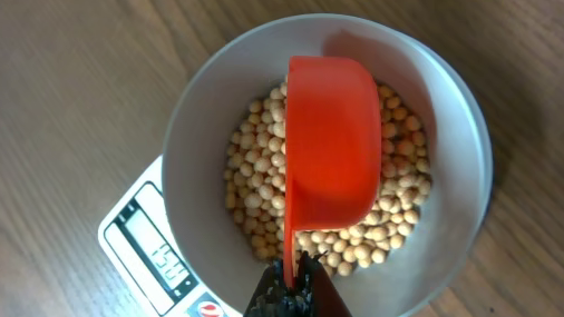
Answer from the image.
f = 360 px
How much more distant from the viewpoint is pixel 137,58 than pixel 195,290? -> Approx. 40 mm.
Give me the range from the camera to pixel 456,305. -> Approx. 193 mm.
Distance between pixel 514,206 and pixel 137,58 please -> Approx. 249 mm.
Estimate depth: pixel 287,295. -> Approx. 81 mm.
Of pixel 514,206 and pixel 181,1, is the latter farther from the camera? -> Yes.
